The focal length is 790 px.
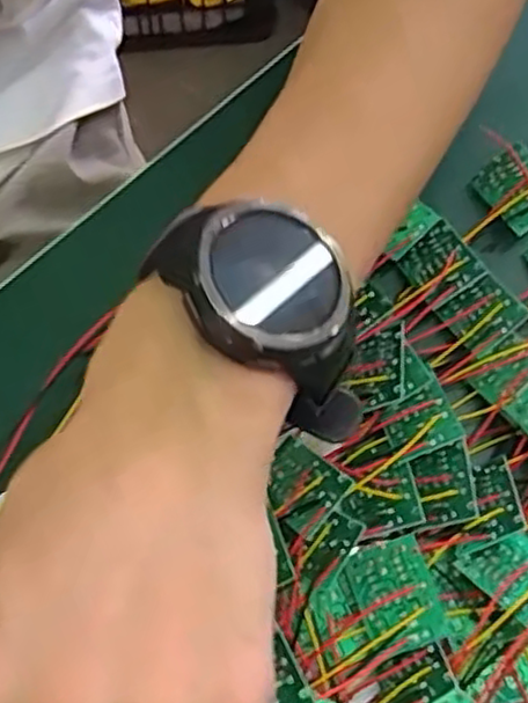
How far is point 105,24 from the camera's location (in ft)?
1.594

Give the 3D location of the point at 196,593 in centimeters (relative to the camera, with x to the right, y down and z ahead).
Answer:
(-1.6, 5.9, 18.8)

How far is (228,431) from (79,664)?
7.0 cm

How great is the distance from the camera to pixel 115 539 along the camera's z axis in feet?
0.619

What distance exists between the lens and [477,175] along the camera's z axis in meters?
0.343

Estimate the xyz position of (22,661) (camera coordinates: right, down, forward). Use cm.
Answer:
(-5.3, 6.8, 17.0)

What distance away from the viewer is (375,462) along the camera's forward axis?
287 millimetres

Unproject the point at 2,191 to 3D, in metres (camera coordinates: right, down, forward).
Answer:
(-0.138, -0.084, 0.422)

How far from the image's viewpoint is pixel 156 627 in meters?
0.179

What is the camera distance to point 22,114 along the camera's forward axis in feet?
1.508

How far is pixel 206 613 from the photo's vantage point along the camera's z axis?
0.612 ft

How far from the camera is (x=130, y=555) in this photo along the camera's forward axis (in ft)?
0.614

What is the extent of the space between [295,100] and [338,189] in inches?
1.32

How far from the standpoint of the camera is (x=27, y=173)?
42.4 cm

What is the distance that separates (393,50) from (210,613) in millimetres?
181
